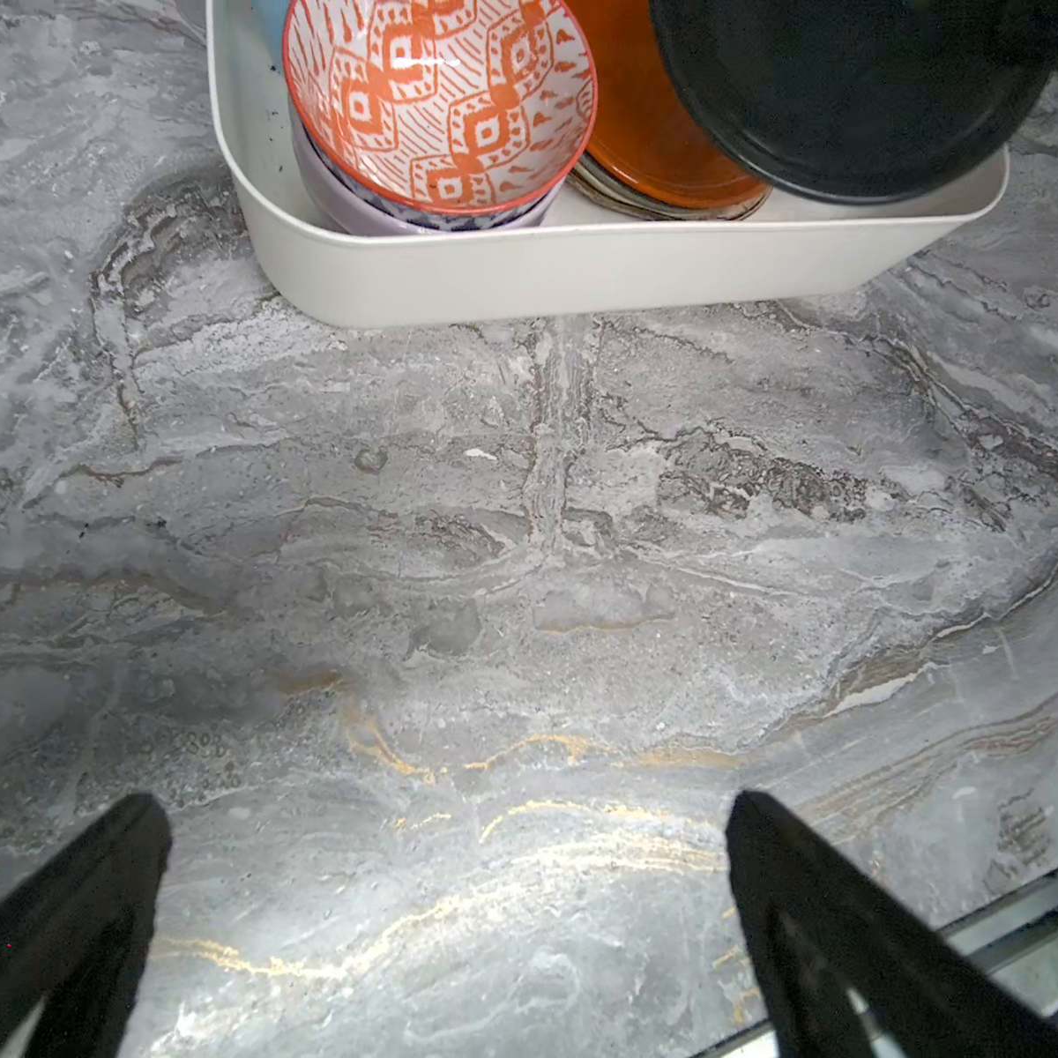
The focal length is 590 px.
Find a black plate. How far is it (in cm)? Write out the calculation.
Location: (847, 100)
Edges: (683, 102), (1033, 102)
Apparent span = 1033 - 683 = 350 px
Real span ~ 13.5 cm
Distance = focal length * real span / apparent span = 590 * 13.5 / 350 = 22.8 cm
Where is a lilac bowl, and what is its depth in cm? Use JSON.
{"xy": [348, 211], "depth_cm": 22.0}
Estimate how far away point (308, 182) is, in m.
0.226
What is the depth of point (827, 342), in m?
0.336
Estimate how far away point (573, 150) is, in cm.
22.2
